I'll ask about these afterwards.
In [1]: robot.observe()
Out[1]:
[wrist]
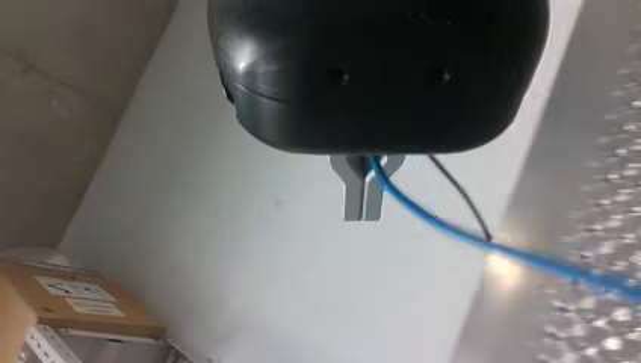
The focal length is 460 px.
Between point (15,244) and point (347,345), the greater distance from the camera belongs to point (15,244).
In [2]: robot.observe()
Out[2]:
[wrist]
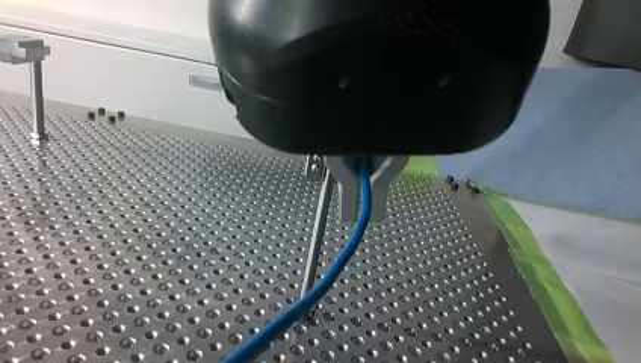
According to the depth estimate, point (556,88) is 1.03m from the camera.
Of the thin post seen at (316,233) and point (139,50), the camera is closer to the thin post seen at (316,233).
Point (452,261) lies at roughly 0.45m from the camera.
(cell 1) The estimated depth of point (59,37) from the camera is 1.96m.
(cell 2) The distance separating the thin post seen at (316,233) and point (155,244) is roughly 0.15m.
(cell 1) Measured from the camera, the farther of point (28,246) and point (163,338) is point (28,246).
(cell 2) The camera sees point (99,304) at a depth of 0.30m.
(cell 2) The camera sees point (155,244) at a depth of 0.38m.
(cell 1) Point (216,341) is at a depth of 1.40m.
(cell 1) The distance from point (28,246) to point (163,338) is 0.97m.
